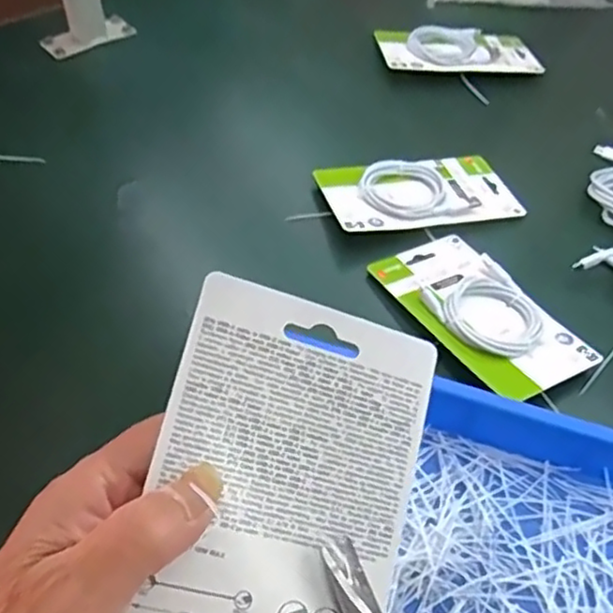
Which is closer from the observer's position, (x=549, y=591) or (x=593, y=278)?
(x=549, y=591)

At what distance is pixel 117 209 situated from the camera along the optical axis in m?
0.61

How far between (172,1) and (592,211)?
503 mm

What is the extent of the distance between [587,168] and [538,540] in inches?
15.42

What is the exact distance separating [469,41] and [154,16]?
0.34 meters

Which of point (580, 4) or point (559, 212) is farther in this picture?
point (580, 4)

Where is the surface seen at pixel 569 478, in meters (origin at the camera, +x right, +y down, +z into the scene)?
(0.179, 0.117, 0.446)

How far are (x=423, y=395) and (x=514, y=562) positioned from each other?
0.20 m

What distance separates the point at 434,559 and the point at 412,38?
1.866 feet

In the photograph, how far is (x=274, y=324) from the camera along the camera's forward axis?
0.857 feet

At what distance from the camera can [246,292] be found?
262 millimetres

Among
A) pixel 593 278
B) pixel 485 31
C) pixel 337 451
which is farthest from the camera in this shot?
pixel 485 31

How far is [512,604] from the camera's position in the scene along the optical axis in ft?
1.27

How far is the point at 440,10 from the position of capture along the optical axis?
2.697 ft

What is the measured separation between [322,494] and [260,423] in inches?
1.44

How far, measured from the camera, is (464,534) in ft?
1.37

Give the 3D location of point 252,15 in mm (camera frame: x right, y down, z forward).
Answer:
(-57, -311, 777)

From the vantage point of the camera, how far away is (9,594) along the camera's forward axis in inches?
8.20

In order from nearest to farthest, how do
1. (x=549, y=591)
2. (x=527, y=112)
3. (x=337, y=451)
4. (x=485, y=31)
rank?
(x=337, y=451) → (x=549, y=591) → (x=527, y=112) → (x=485, y=31)

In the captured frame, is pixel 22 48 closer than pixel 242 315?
No

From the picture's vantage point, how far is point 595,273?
0.58 m

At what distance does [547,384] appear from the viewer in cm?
48.1

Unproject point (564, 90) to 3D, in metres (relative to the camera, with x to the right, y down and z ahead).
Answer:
(0.270, -0.223, 0.730)
